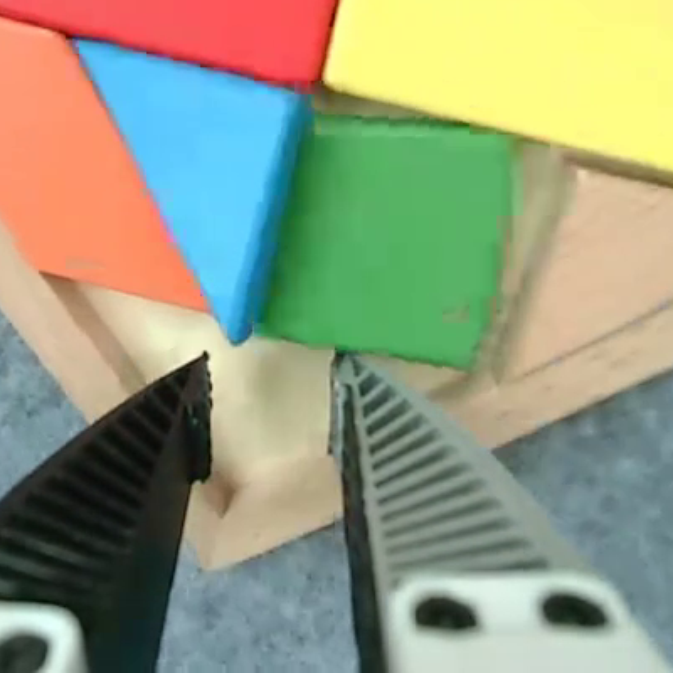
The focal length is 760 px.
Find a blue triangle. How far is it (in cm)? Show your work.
Location: (206, 152)
Opposite edges: (150, 195), (310, 112)
Apparent size = √((310 − 150)² + (195 − 112)²) = 180 px
True size ≈ 2.6 cm
Depth = focal length × true size / apparent size = 760 × 2.6 / 180 = 11.0 cm
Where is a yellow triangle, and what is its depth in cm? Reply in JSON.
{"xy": [557, 17], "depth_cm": 9.8}
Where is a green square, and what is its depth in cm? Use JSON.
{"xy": [389, 238], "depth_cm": 10.9}
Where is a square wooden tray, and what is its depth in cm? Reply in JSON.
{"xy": [271, 512], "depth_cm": 13.0}
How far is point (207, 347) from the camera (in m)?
0.127
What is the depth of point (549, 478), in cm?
13.2
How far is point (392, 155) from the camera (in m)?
0.105
